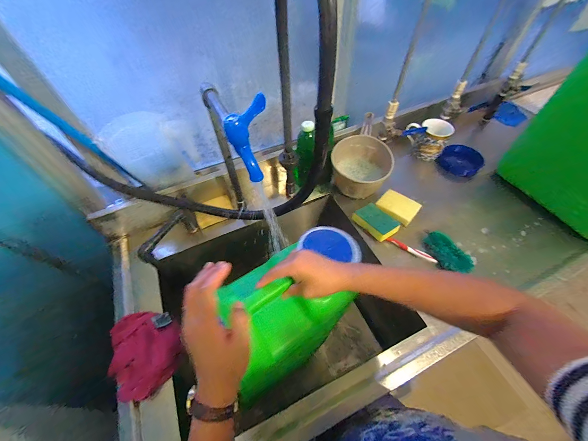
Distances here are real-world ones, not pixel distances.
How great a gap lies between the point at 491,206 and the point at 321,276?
0.656 m

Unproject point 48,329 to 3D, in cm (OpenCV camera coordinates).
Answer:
(-57.0, 25.4, 57.6)

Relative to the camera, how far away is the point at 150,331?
50.9 centimetres

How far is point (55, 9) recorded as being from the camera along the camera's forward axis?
46.3 centimetres

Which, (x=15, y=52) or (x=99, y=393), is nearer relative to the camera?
(x=15, y=52)

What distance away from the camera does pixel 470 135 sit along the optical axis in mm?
985

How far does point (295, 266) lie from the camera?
392 mm

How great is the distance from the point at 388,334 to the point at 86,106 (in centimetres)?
99.4

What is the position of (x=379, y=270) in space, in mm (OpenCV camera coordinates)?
(128, 75, 375)

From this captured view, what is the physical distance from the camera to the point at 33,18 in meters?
0.456

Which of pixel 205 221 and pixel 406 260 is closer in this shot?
pixel 406 260

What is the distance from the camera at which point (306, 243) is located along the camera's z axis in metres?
0.466

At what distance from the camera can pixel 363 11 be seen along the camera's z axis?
5.091 ft

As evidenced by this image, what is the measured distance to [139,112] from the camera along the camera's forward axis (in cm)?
60.3

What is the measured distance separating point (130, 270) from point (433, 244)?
0.761 m

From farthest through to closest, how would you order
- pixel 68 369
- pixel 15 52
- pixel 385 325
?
pixel 385 325, pixel 68 369, pixel 15 52

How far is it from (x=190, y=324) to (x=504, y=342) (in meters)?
0.378

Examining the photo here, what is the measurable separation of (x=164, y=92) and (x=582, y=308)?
7.163ft

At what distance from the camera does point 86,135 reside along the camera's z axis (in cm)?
57.1

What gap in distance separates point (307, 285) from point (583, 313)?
1.881m

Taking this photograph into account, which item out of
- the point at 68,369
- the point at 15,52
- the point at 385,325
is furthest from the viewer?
the point at 385,325

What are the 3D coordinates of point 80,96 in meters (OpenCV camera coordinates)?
(-0.468, -0.271, 0.545)

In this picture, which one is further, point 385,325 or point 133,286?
point 385,325
